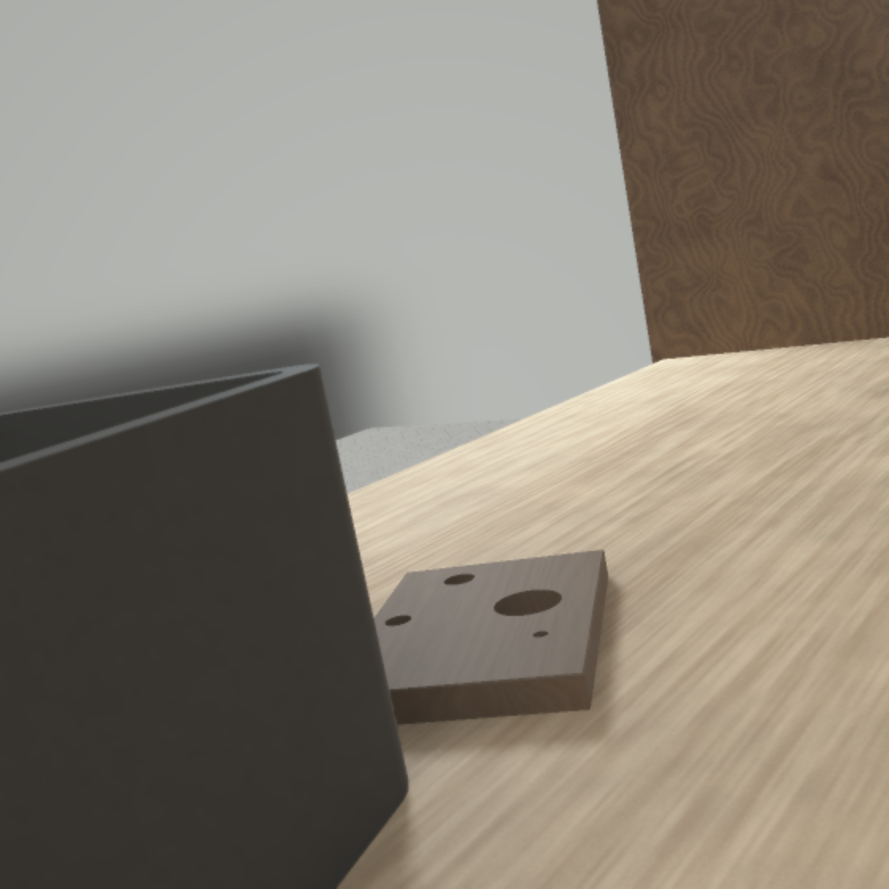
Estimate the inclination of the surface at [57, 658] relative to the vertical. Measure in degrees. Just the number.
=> 0
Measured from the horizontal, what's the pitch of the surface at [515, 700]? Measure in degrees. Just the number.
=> 90
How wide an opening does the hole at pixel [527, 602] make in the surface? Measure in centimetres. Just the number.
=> 2.3
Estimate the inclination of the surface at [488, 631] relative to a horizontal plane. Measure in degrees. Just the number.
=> 0
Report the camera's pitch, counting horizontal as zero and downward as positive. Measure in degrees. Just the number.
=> 10
